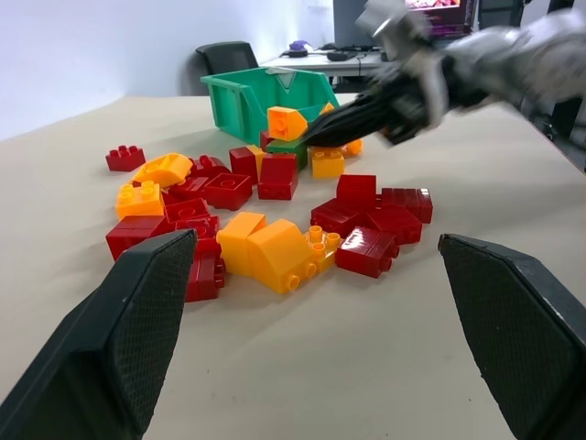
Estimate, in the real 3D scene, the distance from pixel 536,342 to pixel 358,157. Estimated: 0.371 m.
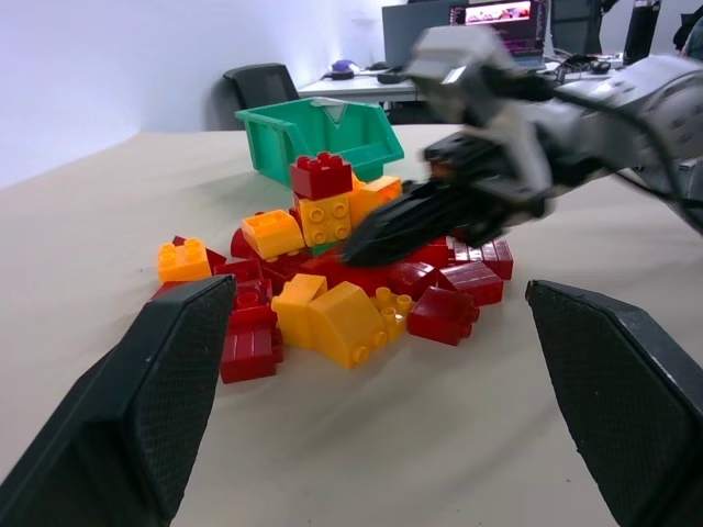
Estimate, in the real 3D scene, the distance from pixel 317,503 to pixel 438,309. Estimated: 0.122 m.
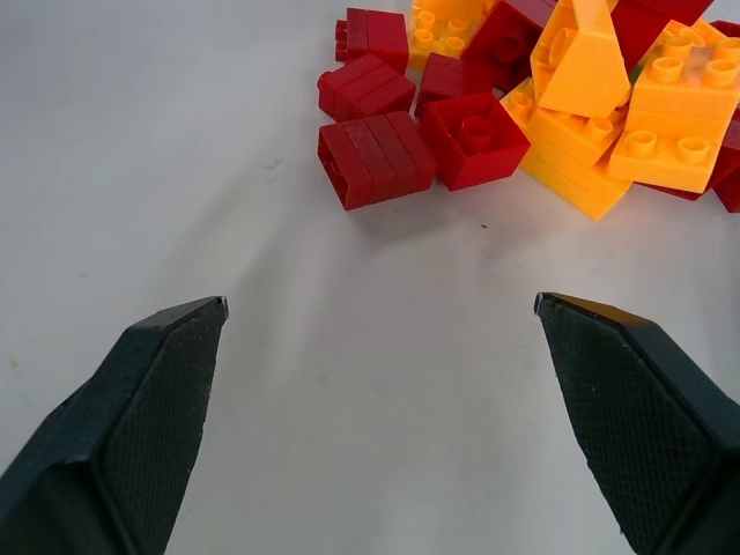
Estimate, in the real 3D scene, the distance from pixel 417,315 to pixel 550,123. Estimated: 0.090 m.
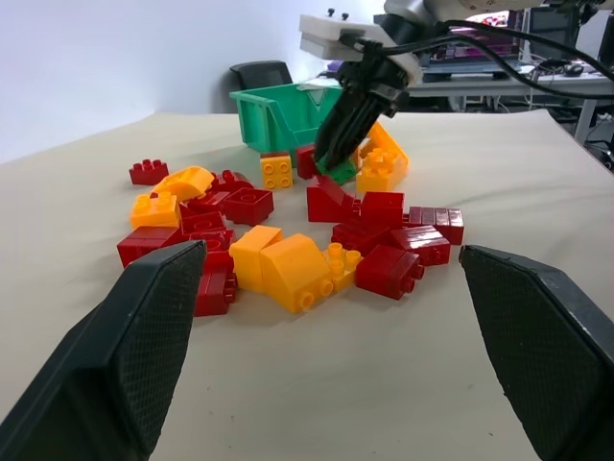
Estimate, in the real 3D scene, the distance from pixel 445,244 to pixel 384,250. Estimated: 0.041 m.
